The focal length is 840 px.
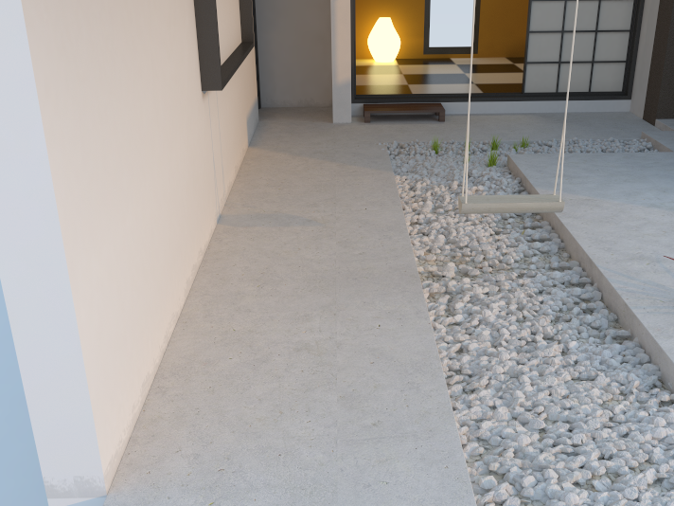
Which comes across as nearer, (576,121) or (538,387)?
(538,387)

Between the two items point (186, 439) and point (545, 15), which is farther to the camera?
point (545, 15)

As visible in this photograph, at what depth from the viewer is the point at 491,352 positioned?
3295 millimetres

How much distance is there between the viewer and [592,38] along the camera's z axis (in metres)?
7.73

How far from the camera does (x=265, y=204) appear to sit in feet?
17.1

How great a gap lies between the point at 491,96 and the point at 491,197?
4.23 metres

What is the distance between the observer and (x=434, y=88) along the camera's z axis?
329 inches

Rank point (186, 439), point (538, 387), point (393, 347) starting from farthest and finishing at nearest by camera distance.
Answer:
1. point (393, 347)
2. point (538, 387)
3. point (186, 439)

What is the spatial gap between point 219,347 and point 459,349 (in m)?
0.98

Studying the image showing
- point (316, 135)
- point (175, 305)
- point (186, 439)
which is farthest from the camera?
point (316, 135)

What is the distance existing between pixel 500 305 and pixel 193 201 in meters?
1.54

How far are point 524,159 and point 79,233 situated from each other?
420 cm

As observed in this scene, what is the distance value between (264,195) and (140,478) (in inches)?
122

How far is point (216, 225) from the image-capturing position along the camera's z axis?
4.82 m

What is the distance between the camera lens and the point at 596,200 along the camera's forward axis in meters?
4.97

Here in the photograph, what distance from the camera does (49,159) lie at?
6.83 feet

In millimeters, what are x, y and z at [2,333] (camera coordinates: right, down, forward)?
(-2057, 493, 5153)

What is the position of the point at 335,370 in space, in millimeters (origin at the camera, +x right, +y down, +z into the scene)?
(-6, 440, 3125)

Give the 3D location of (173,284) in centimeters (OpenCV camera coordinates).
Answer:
(-68, 13, 353)

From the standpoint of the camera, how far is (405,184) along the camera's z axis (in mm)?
5679

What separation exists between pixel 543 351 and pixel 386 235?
153cm

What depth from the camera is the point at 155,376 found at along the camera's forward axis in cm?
310

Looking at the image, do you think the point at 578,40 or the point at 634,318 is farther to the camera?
the point at 578,40
